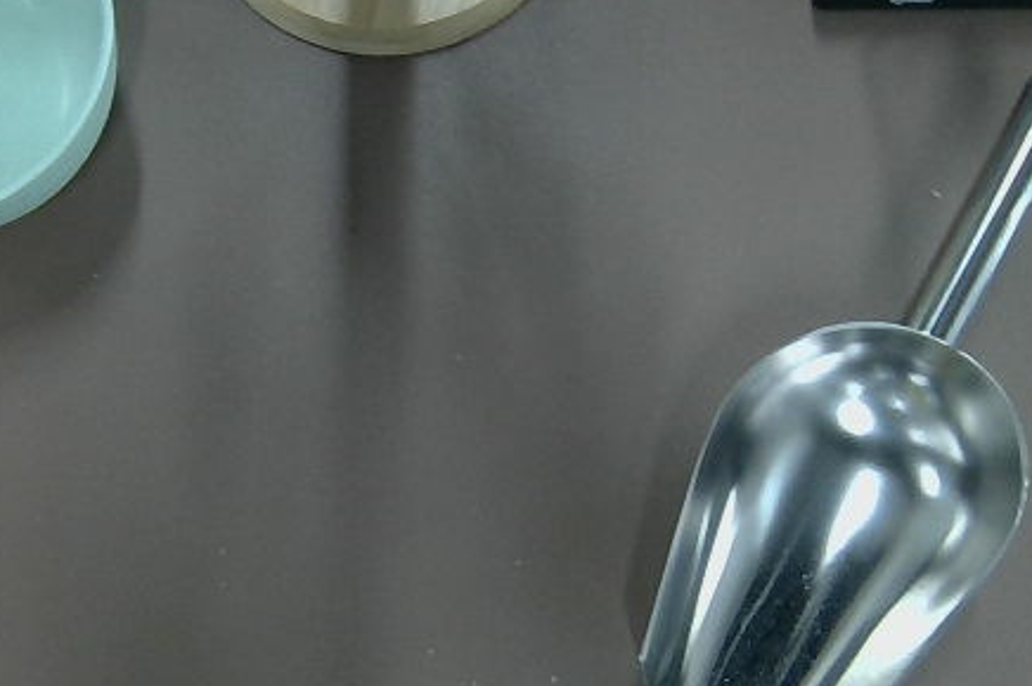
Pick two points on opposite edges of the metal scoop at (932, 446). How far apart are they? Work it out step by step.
Physical size ≈ 8.5 cm
Endpoints: (800, 340), (1019, 517)
Size in pixels = √((1019 - 800)² + (517 - 340)²) = 282 px
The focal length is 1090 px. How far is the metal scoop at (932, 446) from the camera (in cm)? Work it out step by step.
Distance from the camera = focal length · physical size / size in pixels = 1090 · 8.5 / 282 = 32.9 cm
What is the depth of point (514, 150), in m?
0.410
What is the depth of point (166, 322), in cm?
40.8
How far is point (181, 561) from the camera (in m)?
0.393
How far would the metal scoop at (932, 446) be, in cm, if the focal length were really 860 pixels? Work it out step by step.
Distance from the camera = focal length · physical size / size in pixels = 860 · 8.5 / 282 = 25.9 cm
